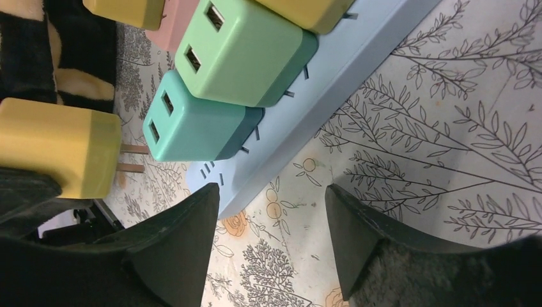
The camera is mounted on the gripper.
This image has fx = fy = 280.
To be level with the light blue power strip, the gripper must still advance 2 centimeters.
From the end effector fingertips to the yellow plug at pixel <59, 139> it is 10 centimeters.
Laterally, the light blue power strip lies away from the gripper tips by 3 centimeters right.
